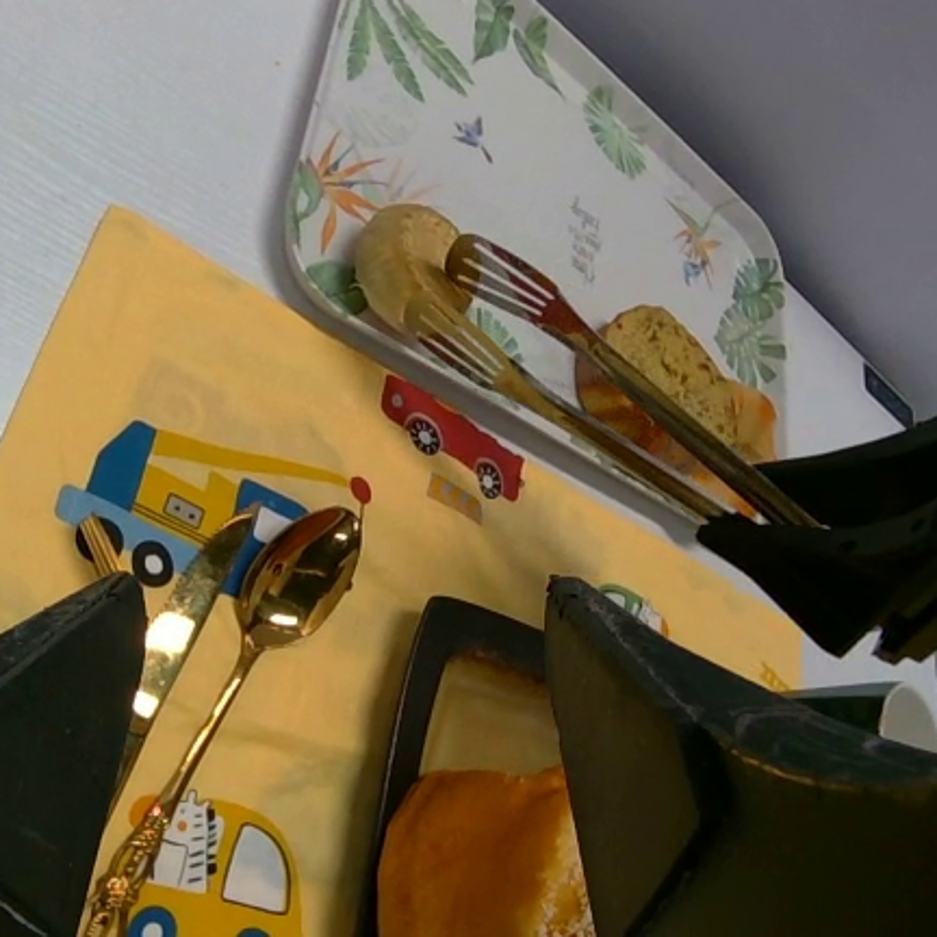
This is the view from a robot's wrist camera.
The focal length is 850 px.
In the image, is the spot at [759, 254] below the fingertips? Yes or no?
No.
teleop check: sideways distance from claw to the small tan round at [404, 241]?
Probably 0.02 m right.
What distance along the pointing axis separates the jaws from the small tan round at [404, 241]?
0.27 m along the approach axis.
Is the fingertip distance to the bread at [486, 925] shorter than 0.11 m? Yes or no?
No
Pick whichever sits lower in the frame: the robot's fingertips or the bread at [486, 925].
In the frame, the bread at [486, 925] appears lower than the robot's fingertips.
